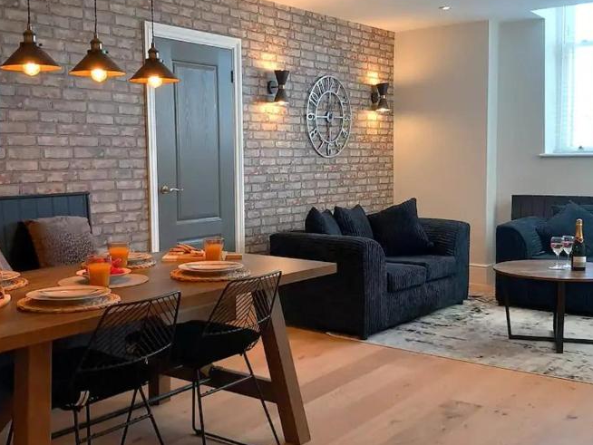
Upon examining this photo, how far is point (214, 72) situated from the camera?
5.23 meters

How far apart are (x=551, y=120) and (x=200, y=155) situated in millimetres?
3486

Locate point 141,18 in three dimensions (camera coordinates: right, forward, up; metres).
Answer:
(-1.00, 4.68, 1.32)

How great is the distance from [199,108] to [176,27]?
58cm

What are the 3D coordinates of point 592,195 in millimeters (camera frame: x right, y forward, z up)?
(2656, 6490, 245)

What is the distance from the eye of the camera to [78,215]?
4327 mm

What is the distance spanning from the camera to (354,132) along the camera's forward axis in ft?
22.2

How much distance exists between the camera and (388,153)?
23.9ft

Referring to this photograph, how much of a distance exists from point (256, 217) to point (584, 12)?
3573mm

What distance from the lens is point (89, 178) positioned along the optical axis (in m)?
4.43

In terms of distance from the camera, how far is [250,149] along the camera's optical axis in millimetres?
5595

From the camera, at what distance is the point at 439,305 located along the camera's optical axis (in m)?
5.67

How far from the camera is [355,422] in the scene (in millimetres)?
3464

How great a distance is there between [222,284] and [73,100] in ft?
6.95

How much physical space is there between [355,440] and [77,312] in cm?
153

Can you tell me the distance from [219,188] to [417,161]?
258 cm

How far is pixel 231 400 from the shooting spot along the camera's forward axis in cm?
378

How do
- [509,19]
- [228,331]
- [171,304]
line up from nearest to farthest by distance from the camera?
[171,304] → [228,331] → [509,19]

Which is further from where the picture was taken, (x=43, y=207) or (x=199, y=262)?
(x=43, y=207)

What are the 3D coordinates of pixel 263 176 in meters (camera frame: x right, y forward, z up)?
(-0.26, 5.73, 0.37)

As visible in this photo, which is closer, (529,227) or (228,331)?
(228,331)

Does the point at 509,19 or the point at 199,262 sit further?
the point at 509,19

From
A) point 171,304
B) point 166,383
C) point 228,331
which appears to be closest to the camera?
point 171,304
